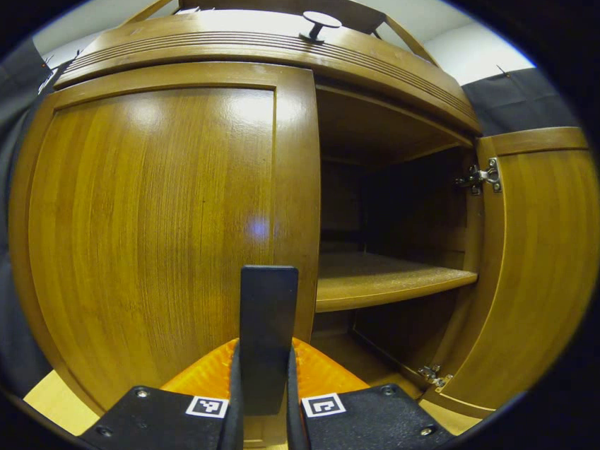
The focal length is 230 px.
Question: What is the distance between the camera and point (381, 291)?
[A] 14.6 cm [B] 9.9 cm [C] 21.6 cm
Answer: [C]

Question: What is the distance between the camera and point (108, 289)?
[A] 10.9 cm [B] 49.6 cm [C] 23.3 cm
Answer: [A]

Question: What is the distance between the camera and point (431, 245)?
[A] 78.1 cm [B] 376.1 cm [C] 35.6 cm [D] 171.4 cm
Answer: [C]

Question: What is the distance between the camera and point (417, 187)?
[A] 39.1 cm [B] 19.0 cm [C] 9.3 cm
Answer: [A]

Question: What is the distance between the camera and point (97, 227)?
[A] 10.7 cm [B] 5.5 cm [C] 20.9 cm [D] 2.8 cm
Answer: [A]

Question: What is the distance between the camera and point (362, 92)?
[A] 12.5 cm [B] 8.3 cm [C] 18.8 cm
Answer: [C]

